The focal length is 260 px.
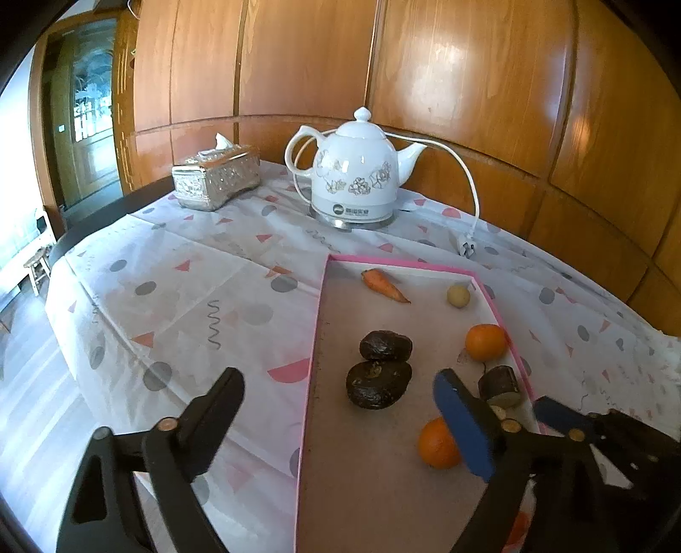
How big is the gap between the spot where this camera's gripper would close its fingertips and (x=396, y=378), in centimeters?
6.3

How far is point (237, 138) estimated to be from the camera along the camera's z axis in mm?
604

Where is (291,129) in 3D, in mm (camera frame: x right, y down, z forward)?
(-113, -405, 533)

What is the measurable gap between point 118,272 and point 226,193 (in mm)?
265

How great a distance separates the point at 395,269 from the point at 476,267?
0.134m

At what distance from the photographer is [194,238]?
36.5cm

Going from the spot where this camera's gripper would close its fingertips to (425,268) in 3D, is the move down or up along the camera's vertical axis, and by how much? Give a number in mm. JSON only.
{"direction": "up", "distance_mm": 67}

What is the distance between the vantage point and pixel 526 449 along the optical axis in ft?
0.177

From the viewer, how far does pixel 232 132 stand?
23.35 inches

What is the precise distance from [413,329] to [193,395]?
21.4 cm

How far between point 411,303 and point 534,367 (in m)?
0.170

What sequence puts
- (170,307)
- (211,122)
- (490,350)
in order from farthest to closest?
(211,122)
(170,307)
(490,350)

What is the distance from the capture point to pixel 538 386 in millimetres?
208

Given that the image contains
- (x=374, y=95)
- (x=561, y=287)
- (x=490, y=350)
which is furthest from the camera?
(x=374, y=95)

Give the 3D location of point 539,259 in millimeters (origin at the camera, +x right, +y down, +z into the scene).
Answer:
(413, -75, 416)

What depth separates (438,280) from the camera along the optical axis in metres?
0.306

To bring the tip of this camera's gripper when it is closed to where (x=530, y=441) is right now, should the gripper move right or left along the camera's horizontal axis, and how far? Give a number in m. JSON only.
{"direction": "right", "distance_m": 0.062}

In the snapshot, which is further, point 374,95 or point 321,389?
point 374,95

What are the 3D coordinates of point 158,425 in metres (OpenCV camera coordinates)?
(-0.058, 0.042, 0.062)

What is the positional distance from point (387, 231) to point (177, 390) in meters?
0.372

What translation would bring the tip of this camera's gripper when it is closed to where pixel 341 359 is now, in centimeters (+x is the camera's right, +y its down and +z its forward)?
(0.3, 2.0, 9.0)

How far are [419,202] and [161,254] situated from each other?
466mm

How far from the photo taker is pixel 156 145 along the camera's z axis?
750 millimetres

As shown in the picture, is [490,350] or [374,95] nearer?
[490,350]

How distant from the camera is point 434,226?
17.85 inches

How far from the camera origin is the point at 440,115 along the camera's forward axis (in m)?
0.384

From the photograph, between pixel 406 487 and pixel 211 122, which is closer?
pixel 406 487
